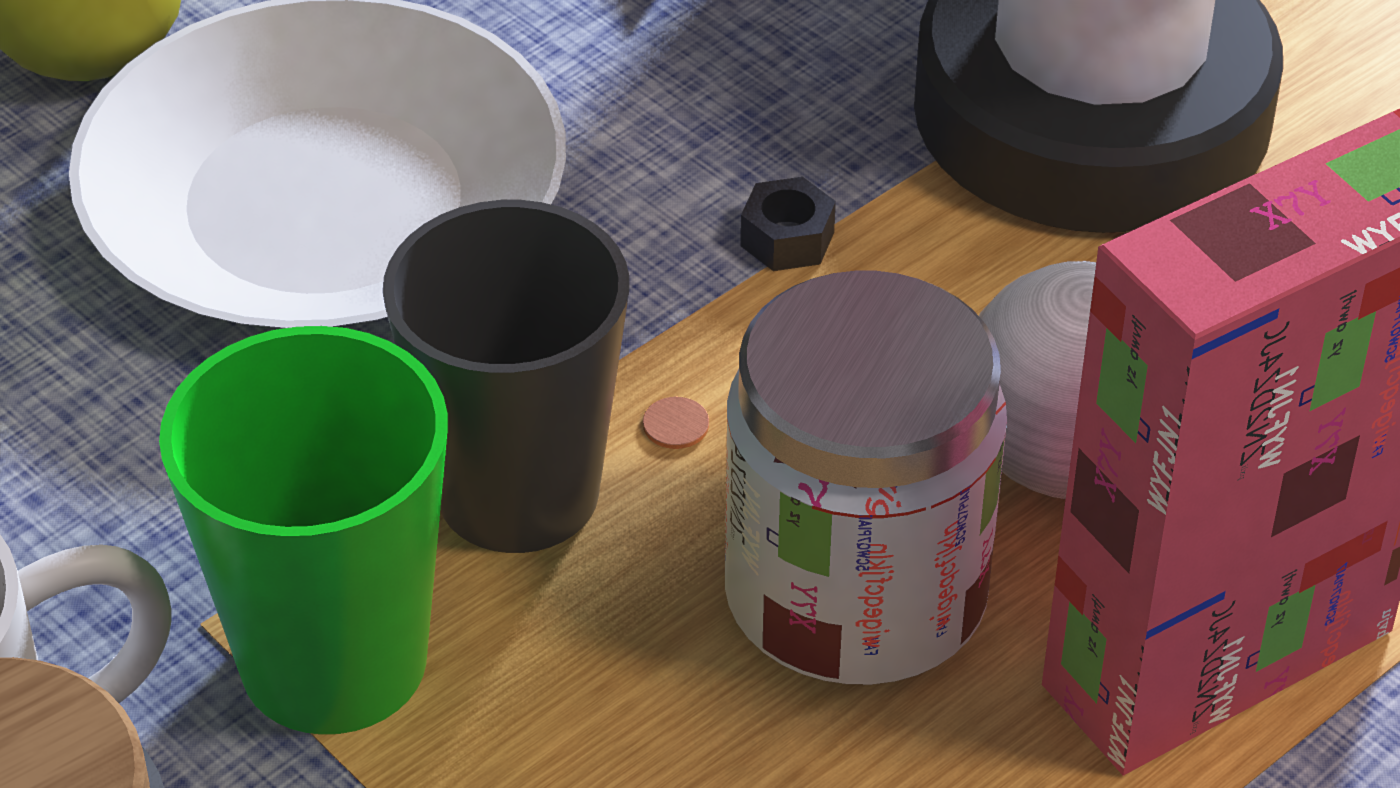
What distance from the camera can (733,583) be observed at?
0.86 m

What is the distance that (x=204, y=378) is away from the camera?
2.663 feet

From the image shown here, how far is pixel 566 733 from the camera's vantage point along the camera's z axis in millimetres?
848

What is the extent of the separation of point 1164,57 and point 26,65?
1.172 feet

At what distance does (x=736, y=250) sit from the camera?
0.98m

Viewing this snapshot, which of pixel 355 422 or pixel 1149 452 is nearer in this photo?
pixel 1149 452

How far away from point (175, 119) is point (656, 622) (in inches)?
9.76

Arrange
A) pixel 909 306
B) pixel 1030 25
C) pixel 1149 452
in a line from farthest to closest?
pixel 1030 25, pixel 909 306, pixel 1149 452

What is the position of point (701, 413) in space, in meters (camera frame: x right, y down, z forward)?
(0.000, 0.006, 0.926)

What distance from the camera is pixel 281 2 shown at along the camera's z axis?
1023 millimetres

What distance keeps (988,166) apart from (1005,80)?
0.090ft

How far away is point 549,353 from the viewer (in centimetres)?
89.8

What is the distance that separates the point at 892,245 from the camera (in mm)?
978

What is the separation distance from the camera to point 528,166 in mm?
978

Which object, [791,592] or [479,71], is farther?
[479,71]

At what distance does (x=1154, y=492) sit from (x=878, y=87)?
298mm

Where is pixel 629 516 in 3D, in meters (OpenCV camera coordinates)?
(-0.020, 0.035, 0.901)
